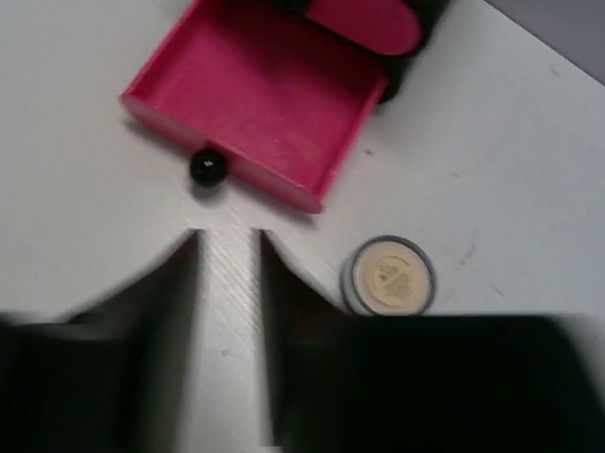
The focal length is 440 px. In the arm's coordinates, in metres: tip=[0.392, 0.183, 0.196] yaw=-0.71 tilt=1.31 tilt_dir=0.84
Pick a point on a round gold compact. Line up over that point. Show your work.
Round gold compact: at (387, 280)
Spot straight below the gripper: (222, 317)
Offset right in the image ≈ 0.114 m
Offset up in the image ≈ 0.023 m
Image right, in the arm's axes = (cos(yaw), sin(yaw)) = (cos(-0.71), sin(-0.71)) = (0.758, -0.652)
Image up, in the arm's axes = (-sin(yaw), cos(yaw)) = (0.652, 0.758)
Move = offset right × image right + offset up × image up = 0.114 × (0.758, -0.652) + 0.023 × (0.652, 0.758) = (0.101, -0.057) m
Goal = tip + move = (0.392, 0.183) + (0.101, -0.057) = (0.493, 0.126) m
Distance to move = √(0.101² + (-0.057)²) = 0.116 m
Lined up before the move (within 0.02 m)? 0.116 ≥ 0.02, so no
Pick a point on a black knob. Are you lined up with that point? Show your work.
Black knob: at (208, 164)
Spot straight below the gripper: (222, 317)
Offset right in the image ≈ -0.014 m
Offset up in the image ≈ 0.102 m
Image right, in the arm's axes = (cos(yaw), sin(yaw)) = (cos(-0.71), sin(-0.71)) = (0.758, -0.652)
Image up, in the arm's axes = (-sin(yaw), cos(yaw)) = (0.652, 0.758)
Move = offset right × image right + offset up × image up = -0.014 × (0.758, -0.652) + 0.102 × (0.652, 0.758) = (0.056, 0.086) m
Goal = tip + move = (0.392, 0.183) + (0.056, 0.086) = (0.448, 0.269) m
Distance to move = √(0.056² + 0.086²) = 0.103 m
Lined up (within 0.02 m)? 0.103 ≥ 0.02, so no
